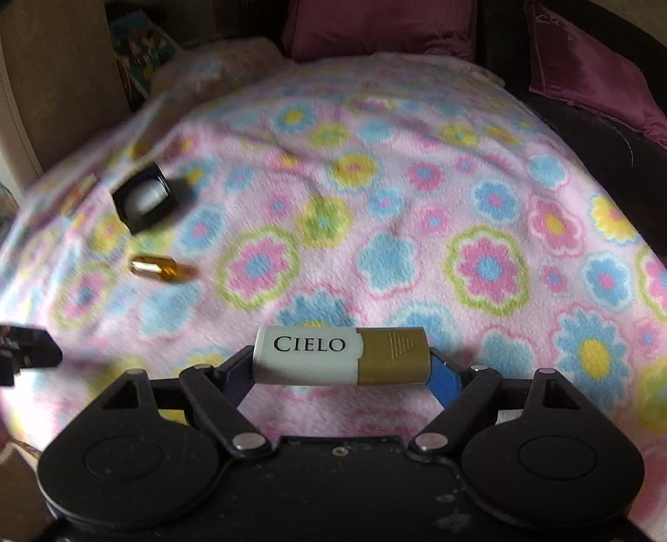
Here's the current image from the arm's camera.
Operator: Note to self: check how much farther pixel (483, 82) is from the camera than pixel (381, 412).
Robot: roughly 42.4 cm
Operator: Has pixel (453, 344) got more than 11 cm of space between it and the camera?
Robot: yes
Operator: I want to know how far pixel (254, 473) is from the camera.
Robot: roughly 4.7 cm
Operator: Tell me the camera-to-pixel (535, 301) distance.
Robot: roughly 18.3 cm
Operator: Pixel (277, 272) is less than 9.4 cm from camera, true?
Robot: no
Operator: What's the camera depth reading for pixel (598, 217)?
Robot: roughly 20.4 cm
